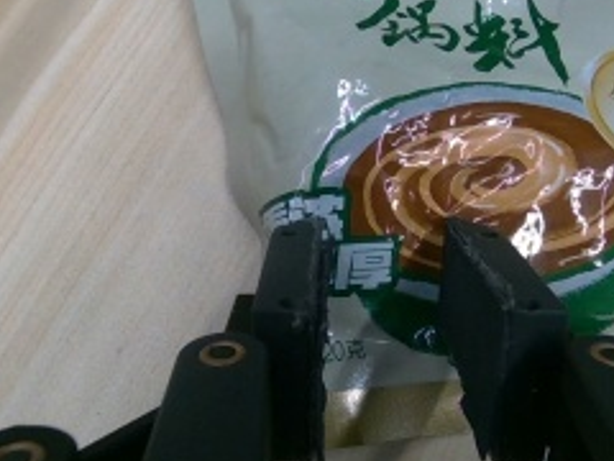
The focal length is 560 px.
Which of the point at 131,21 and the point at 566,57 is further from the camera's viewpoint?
the point at 131,21

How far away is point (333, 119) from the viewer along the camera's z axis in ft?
0.376

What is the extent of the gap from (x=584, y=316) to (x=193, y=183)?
0.091 meters

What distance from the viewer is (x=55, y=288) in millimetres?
132

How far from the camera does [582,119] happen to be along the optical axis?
0.370 feet

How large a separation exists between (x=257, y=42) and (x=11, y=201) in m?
0.072

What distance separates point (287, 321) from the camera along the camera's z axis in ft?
0.225

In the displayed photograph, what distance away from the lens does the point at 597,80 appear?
0.118m

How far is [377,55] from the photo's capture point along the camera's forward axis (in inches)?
4.83

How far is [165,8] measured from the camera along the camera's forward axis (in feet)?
0.498

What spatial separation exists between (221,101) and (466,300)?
8.5 cm

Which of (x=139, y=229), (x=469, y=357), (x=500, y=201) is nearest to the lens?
(x=469, y=357)

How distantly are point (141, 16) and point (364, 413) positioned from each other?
11.8 centimetres

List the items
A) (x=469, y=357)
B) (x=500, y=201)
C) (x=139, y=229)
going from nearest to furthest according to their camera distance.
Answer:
(x=469, y=357) → (x=500, y=201) → (x=139, y=229)

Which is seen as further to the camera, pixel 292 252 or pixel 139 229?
pixel 139 229

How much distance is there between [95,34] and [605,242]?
5.34 inches

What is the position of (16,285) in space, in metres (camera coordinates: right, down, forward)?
(-0.068, 0.013, 0.134)

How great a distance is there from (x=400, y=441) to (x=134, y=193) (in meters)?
0.084

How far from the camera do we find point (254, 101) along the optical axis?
122mm

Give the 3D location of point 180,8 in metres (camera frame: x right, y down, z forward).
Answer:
(-0.034, -0.060, 0.151)

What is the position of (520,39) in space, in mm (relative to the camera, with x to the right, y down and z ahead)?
(49, -43, 123)

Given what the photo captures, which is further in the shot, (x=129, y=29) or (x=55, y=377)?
(x=129, y=29)

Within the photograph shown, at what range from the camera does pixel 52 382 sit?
0.126 metres
